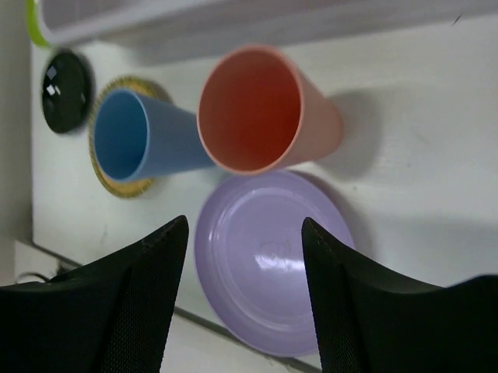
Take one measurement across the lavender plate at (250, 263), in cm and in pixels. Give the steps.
Physical span ≈ 19.6 cm
Opposite edges: (239, 338), (296, 175)
Apparent span = √((296 − 239)² + (338 − 175)²) = 173 px
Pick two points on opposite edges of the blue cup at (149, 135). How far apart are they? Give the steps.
Physical span ≈ 7.6 cm
Opposite edges: (141, 95), (157, 175)
Apparent span = √((157 − 141)² + (175 − 95)²) = 82 px
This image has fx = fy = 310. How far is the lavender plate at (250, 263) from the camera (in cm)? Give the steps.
Depth = focal length × physical span ÷ apparent span = 310 × 19.6 ÷ 173 = 35.1 cm
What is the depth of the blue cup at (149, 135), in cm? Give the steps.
Depth = focal length × physical span ÷ apparent span = 310 × 7.6 ÷ 82 = 28.7 cm
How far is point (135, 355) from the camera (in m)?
0.086
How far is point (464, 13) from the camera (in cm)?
24.1
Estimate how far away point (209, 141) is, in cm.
22.9
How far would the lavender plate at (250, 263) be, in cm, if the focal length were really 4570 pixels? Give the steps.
Depth = focal length × physical span ÷ apparent span = 4570 × 19.6 ÷ 173 = 517.8 cm
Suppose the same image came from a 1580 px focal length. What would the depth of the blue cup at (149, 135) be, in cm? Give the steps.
Depth = focal length × physical span ÷ apparent span = 1580 × 7.6 ÷ 82 = 146.4 cm
